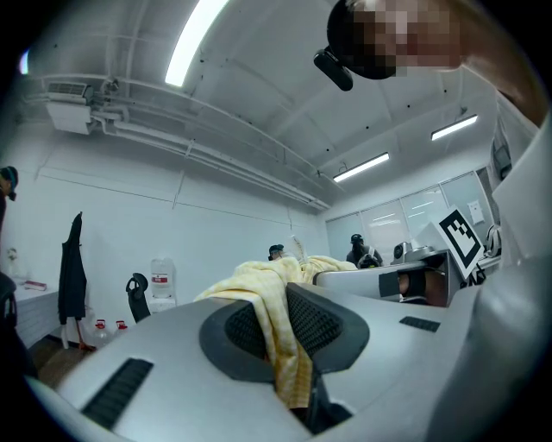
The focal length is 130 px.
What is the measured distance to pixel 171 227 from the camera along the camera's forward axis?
4.634 feet

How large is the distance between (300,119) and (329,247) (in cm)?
321.7

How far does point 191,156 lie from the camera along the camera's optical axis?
148.7 centimetres

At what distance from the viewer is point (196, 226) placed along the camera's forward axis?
165.2cm

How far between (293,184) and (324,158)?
39.76 inches

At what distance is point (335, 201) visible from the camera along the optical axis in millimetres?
3609

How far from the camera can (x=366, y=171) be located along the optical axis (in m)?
2.98

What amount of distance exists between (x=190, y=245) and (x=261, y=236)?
1229 millimetres

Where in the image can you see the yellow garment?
[273, 303]

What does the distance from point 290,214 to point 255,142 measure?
5.917 feet

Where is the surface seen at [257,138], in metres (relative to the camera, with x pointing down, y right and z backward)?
(-1.615, -0.383, -2.341)

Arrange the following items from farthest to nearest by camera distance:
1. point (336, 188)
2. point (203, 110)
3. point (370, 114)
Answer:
1. point (336, 188)
2. point (370, 114)
3. point (203, 110)

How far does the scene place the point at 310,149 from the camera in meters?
2.75

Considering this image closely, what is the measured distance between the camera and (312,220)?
3.79 metres

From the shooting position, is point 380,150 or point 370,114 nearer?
point 370,114

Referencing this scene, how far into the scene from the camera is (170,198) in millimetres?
1482

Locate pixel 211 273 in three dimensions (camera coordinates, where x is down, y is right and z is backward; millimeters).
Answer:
(745, -896, -1616)

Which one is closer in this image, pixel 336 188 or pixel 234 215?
pixel 234 215
